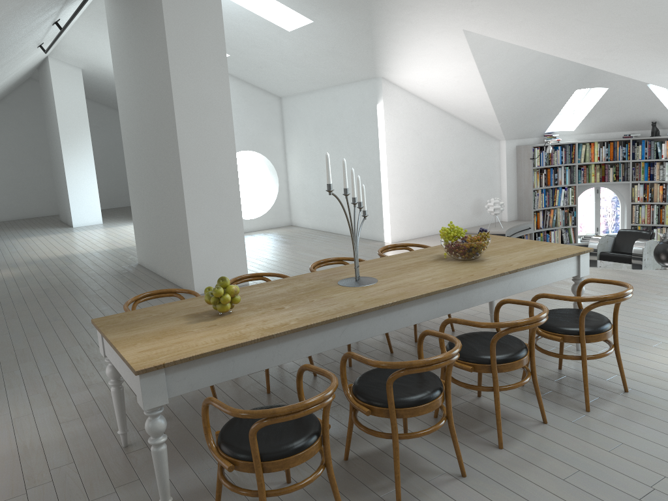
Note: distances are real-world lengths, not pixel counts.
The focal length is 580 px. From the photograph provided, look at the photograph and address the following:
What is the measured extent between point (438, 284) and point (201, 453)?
1.73 metres

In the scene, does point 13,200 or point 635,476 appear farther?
point 13,200

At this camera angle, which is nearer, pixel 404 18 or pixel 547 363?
pixel 547 363

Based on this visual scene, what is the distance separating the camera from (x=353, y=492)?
9.42 ft

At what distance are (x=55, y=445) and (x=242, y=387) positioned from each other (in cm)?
125

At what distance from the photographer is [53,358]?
201 inches

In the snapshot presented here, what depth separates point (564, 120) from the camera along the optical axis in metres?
10.6

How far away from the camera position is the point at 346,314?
123 inches

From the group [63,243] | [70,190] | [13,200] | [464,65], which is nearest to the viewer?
[464,65]

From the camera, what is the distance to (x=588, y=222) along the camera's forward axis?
2596 cm

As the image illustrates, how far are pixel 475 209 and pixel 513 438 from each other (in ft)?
24.2

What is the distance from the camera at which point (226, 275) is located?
7131 mm

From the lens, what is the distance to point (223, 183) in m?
6.99

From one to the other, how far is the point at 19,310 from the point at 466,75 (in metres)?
6.44

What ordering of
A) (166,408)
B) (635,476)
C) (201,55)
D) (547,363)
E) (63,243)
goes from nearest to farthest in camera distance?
(635,476) → (166,408) → (547,363) → (201,55) → (63,243)

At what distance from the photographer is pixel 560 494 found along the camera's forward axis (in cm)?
274

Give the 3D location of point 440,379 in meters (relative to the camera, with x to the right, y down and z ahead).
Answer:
(0.55, 0.76, 2.99)

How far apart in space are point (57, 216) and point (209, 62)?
1262 cm

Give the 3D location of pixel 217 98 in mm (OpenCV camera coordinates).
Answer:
(-1379, -1591, 6848)

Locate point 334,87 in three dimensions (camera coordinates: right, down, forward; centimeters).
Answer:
(1, -254, 1004)

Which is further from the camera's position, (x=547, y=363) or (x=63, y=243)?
(x=63, y=243)

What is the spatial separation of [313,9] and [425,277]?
4.69 m

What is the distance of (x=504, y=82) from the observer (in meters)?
8.27
